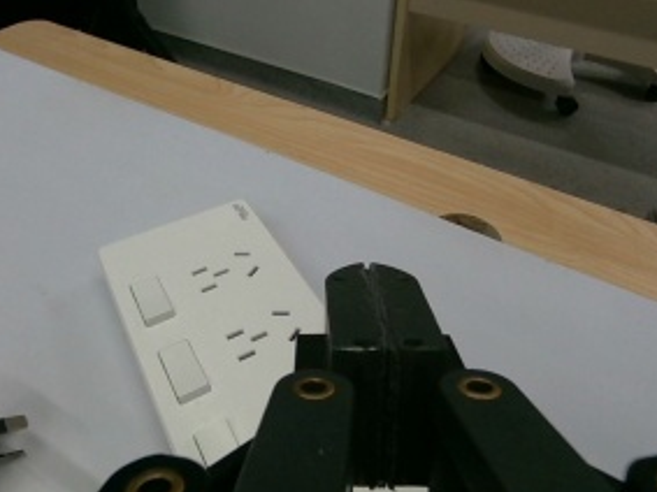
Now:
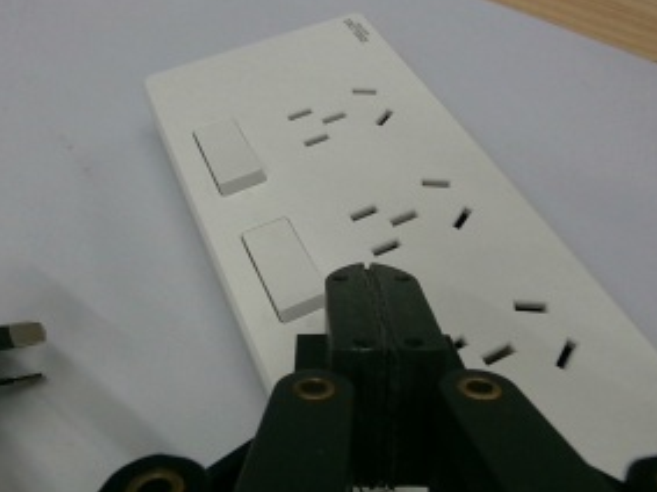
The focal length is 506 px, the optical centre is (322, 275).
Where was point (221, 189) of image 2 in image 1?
[146, 322]
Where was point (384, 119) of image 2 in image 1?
[252, 272]
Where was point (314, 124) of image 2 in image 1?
[208, 277]
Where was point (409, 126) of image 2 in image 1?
[268, 276]
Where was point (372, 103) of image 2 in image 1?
[246, 261]
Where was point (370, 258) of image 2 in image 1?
[236, 362]
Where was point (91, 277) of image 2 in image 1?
[58, 383]
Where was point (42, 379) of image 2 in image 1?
[23, 454]
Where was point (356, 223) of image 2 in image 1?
[229, 341]
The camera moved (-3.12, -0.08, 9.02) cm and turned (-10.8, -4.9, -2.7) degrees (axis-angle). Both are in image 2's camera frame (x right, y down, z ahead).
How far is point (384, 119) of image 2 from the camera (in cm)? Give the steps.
In image 1: (252, 272)
Lens distortion: small
Corrected for the turn = (252, 272) rotated by (10.8, 4.9, 2.7) degrees = (297, 173)
Parallax in x = 297 − 384 = -87 px
Pixels from centre = 297 − 322 = -25 px
Depth = (focal length × move right − pixels from centre × move ahead) / parallax = (506 × (-3.12) − (-25) × 9.02) / (-87) = (-1578.72 − (-225.5)) / (-87) = -1353.22 / (-87) = 15.6 cm
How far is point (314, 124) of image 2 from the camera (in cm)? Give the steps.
In image 1: (208, 277)
Lens distortion: small
Corrected for the turn = (208, 277) rotated by (10.8, 4.9, 2.7) degrees = (253, 177)
Parallax in x = 253 − 314 = -61 px
Pixels from centre = 253 − 322 = -69 px
Depth = (focal length × move right − pixels from centre × move ahead) / parallax = (506 × (-3.12) − (-69) × 9.02) / (-61) = (-1578.72 − (-622.38)) / (-61) = -956.34 / (-61) = 15.7 cm
